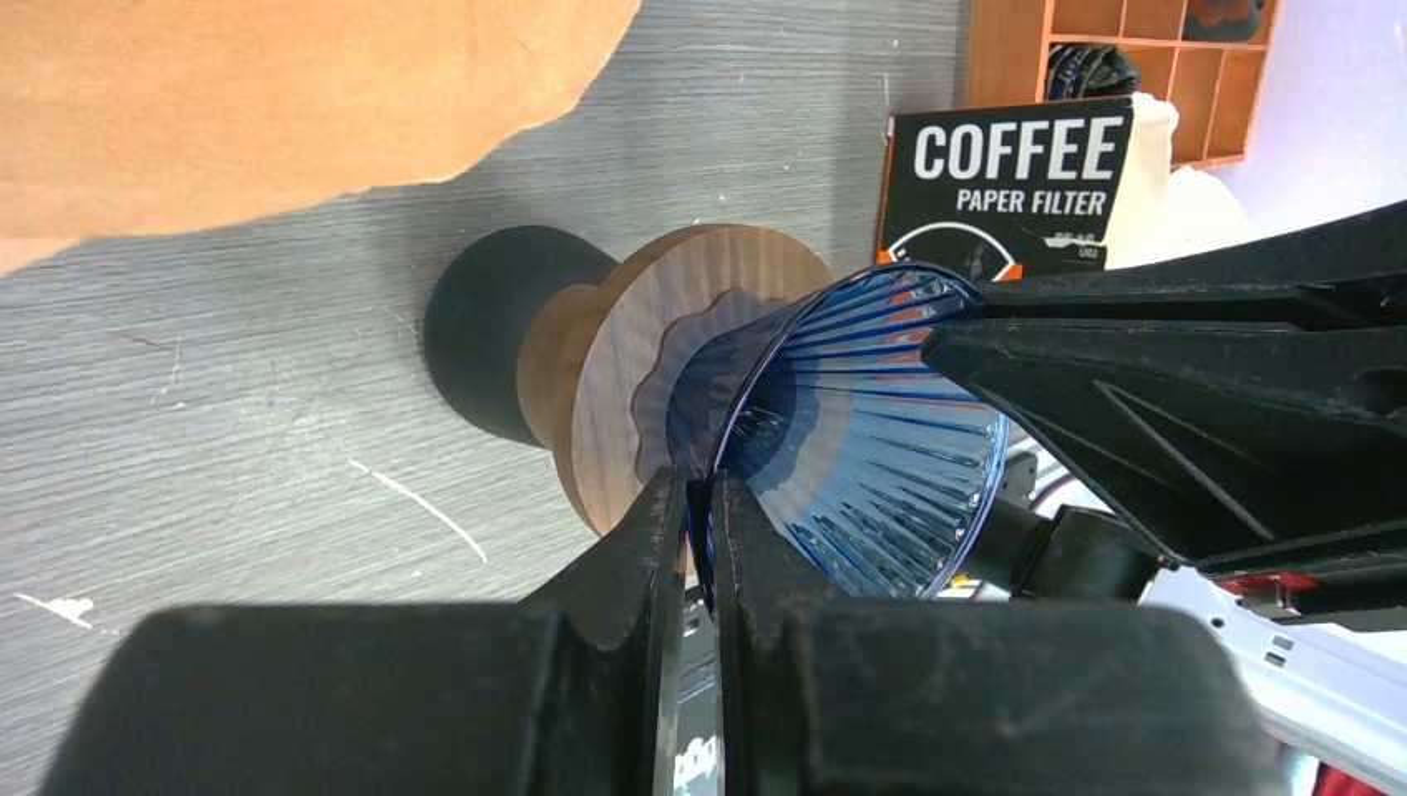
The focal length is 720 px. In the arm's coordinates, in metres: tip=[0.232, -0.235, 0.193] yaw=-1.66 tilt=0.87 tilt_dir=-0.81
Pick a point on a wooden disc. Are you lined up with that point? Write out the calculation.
Wooden disc: pixel (618, 355)
Going straight down, the gripper lands at: (607, 447)
Gap right in the picture ≈ 0.002 m
Gap up in the picture ≈ 0.022 m
Picture right, in the arm's axes = (cos(yaw), sin(yaw)) = (cos(-1.66), sin(-1.66)) = (-0.089, -0.996)
Picture up, in the arm's axes = (-sin(yaw), cos(yaw)) = (0.996, -0.089)
Move = gap right × picture right + gap up × picture up = 0.002 × (-0.089, -0.996) + 0.022 × (0.996, -0.089) = (0.022, -0.004) m
Goal = tip + move = (0.232, -0.235) + (0.022, -0.004) = (0.254, -0.239) m
Length of the move = √(0.022² + (-0.004)²) = 0.022 m
Lined up (within 0.02 m)? 0.022 ≥ 0.02, so no
